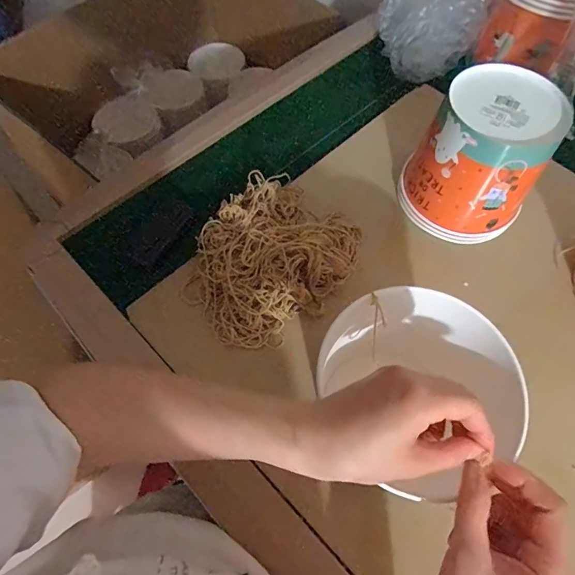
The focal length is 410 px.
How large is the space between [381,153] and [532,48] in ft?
0.879

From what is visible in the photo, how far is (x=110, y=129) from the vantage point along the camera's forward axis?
0.922 meters

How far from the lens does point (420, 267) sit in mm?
860

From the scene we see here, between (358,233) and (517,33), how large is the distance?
39.8 cm

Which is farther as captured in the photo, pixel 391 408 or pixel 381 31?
pixel 381 31

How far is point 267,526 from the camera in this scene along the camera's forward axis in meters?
0.387

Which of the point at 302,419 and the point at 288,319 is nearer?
the point at 302,419

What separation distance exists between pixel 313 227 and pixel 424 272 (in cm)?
45.3

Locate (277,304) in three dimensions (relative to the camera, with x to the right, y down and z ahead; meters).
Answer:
(-0.011, 0.019, 0.459)

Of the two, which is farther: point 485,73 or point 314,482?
point 485,73

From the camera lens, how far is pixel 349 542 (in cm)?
38.4

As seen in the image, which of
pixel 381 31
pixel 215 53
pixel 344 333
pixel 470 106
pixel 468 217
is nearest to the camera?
pixel 344 333

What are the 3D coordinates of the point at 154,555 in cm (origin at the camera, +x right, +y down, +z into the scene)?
(-10.3, 20.8, 31.8)

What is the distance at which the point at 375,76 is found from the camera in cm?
67.2

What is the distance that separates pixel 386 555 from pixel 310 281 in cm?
27.6

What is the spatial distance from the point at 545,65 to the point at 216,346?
60.9 cm

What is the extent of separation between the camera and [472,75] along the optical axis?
17.92 inches

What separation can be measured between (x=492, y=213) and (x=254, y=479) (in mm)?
401

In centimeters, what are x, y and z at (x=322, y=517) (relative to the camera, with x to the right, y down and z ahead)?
(3.4, 22.1, 39.2)

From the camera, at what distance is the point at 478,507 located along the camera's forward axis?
25.3cm

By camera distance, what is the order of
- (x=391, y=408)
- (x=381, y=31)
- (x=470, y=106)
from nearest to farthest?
1. (x=391, y=408)
2. (x=470, y=106)
3. (x=381, y=31)

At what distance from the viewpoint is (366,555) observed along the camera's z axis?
378 mm

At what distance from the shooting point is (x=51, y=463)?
251 millimetres
